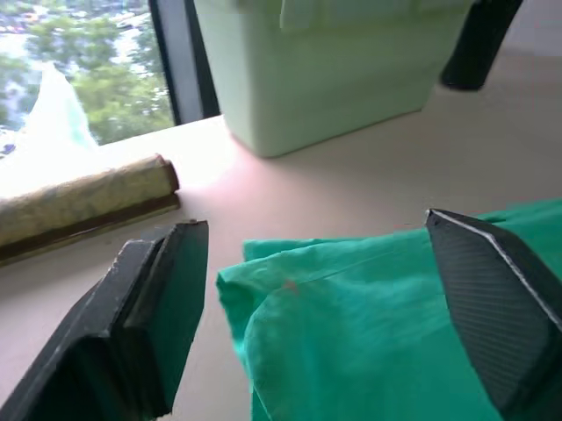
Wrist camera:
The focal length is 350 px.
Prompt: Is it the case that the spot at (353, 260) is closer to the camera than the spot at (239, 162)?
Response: Yes

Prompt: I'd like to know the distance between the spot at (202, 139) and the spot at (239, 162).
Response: 2.6 in

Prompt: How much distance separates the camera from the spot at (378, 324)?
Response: 6.1 in

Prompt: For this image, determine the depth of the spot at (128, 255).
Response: 2.7 in

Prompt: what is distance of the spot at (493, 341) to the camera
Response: 2.8 in

